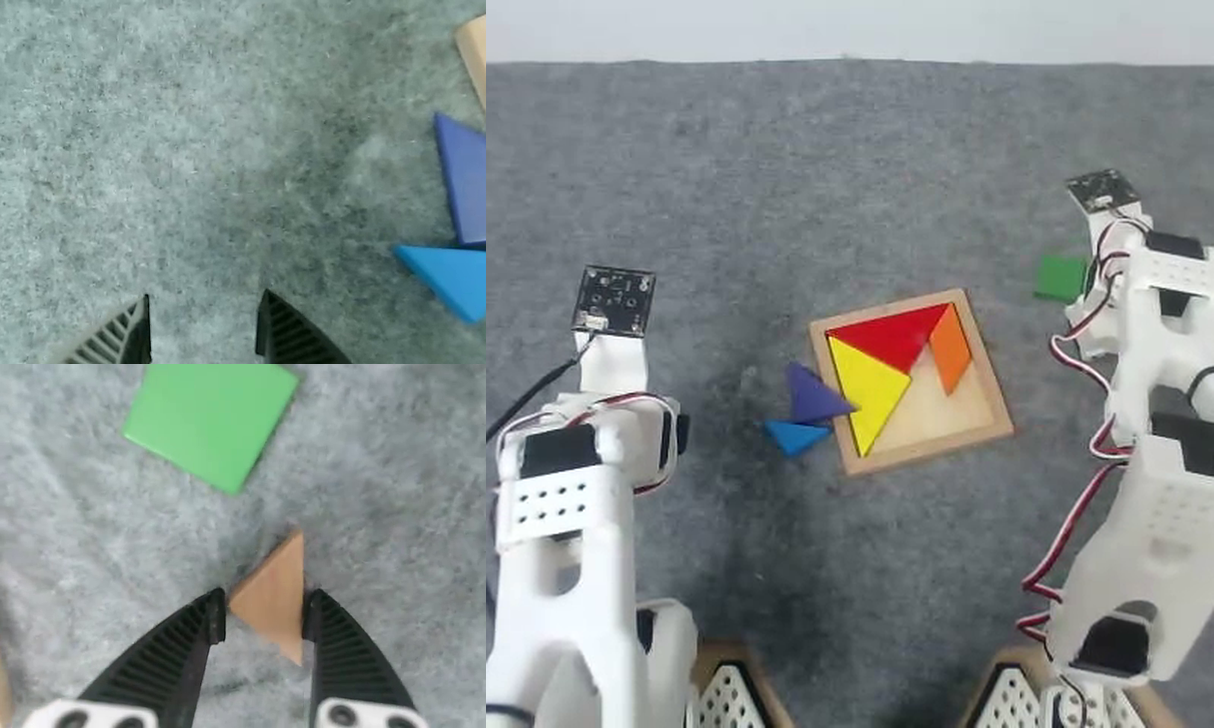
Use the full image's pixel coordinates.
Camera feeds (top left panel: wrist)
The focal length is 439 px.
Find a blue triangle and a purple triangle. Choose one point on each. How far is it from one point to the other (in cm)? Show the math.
Blue triangle: at (459, 277), depth ≈ 12.8 cm
Purple triangle: at (474, 189), depth ≈ 13.5 cm
Offset across the image ≈ 2.8 cm
Depth offset = 13.5 - 12.8 = 0.7 cm
Distance = √(offset across the image² + depth offset²) = √(2.8² + 0.7²) = 2.9 cm
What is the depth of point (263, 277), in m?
0.147
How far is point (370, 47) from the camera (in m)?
0.146
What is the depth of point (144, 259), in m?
0.152
